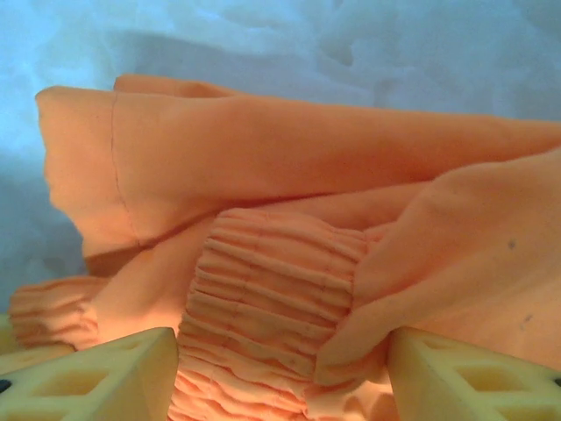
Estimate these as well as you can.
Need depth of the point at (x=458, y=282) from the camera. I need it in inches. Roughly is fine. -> The point at (x=458, y=282) sits about 3 inches away.
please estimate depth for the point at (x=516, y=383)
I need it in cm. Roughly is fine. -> 7 centimeters.
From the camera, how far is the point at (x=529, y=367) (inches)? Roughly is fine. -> 3 inches from the camera.
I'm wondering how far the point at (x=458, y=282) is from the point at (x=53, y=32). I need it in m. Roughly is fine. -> It's about 0.16 meters.
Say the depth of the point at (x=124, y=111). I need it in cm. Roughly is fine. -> Looks like 10 centimeters.
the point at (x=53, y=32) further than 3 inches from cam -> Yes.
